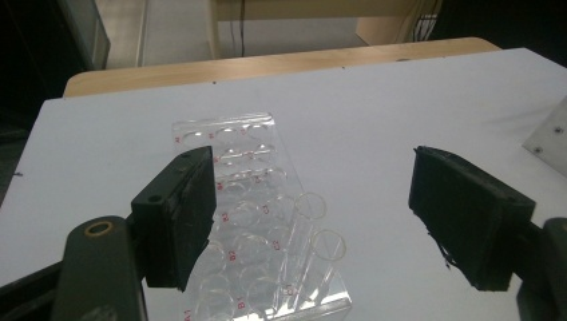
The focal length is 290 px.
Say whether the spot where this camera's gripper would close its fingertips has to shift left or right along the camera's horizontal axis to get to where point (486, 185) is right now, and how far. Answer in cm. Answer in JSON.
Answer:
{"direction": "right", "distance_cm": 4.0}

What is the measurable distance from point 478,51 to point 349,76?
34.1 cm

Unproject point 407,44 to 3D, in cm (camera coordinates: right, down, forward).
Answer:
(24.8, -23.2, 57.9)

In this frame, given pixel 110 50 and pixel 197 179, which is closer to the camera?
pixel 197 179

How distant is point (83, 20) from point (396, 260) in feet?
5.497

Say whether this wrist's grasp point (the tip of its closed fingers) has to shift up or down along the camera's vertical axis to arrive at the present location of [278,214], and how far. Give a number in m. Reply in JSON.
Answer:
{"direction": "down", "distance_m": 0.030}

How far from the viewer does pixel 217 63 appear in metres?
0.473

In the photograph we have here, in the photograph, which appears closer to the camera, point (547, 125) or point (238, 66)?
point (547, 125)

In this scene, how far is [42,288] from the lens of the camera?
0.185 feet

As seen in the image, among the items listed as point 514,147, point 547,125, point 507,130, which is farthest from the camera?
point 507,130

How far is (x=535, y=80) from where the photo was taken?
467 mm

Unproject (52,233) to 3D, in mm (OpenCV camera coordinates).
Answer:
(-183, 58, 229)

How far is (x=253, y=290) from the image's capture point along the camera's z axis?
142 mm

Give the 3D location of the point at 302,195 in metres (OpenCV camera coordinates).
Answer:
(0.018, 0.033, 0.272)

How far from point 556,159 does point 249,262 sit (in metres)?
0.363

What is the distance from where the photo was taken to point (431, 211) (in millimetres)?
90

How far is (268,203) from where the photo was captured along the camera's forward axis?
0.179 meters

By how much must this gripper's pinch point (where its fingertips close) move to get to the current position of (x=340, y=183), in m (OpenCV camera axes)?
(0.046, 0.021, 0.174)

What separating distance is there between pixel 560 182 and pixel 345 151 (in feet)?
0.755

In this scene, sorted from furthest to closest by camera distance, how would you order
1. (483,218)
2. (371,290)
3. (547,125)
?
(547,125) > (371,290) > (483,218)

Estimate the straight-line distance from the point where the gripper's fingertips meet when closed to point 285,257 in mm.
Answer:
65

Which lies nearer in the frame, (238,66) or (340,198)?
(340,198)

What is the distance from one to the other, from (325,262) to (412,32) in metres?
1.843

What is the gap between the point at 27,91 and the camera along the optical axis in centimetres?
110.3

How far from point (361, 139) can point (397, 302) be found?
0.179 meters

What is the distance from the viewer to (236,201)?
7.03 inches

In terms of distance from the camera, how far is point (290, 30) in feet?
7.219
